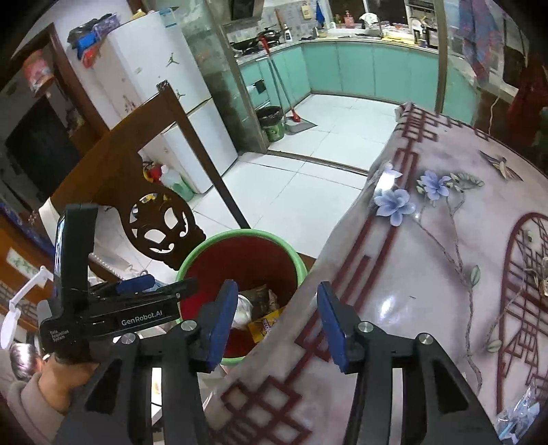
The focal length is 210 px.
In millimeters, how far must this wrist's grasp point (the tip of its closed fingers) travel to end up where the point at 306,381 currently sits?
121

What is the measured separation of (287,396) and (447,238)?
0.26 meters

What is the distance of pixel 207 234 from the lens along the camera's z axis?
1.34 metres

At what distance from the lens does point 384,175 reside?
28.7 centimetres

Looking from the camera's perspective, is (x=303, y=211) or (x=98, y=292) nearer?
(x=98, y=292)

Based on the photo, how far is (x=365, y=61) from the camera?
5.161 ft

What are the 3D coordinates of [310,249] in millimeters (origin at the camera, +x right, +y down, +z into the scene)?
(191, 95, 1094)

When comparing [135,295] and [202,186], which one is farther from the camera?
[202,186]

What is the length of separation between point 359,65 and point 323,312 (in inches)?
102.39

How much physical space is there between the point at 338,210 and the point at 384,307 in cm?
105.0

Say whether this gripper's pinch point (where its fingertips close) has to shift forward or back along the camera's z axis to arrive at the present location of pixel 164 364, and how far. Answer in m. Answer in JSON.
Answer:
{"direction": "back", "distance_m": 0.076}

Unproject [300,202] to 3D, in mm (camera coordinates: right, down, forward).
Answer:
(160, -180, 1294)

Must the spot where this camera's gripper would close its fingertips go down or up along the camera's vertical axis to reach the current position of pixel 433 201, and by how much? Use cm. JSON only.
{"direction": "up", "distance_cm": 8.0}

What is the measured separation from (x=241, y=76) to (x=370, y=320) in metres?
1.57

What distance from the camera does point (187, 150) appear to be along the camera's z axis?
1.32 metres

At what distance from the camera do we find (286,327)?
208 millimetres

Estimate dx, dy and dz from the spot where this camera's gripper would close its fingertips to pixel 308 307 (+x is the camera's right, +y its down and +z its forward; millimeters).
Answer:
(35, 45, 84)

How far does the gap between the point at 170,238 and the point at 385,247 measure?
1.495 feet

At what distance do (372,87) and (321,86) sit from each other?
666 mm

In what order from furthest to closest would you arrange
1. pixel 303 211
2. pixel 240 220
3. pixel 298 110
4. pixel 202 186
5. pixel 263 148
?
pixel 298 110, pixel 263 148, pixel 202 186, pixel 303 211, pixel 240 220

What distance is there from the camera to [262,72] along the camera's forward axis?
1.55 metres

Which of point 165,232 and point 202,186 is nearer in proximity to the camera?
point 165,232

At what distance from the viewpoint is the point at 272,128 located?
5.456 ft

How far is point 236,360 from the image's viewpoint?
257 mm

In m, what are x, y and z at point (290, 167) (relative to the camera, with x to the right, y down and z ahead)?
(0.117, -0.466, 1.506)

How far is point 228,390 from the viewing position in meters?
0.18

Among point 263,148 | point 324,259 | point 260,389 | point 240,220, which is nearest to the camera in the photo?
point 260,389
